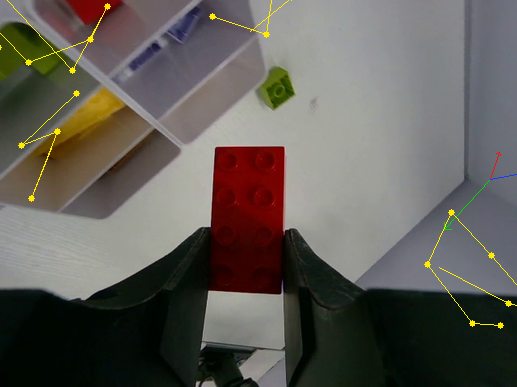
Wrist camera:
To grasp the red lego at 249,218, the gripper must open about 3.1 cm.
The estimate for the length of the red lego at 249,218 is 6.3 cm.
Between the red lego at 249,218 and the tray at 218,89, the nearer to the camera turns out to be the red lego.
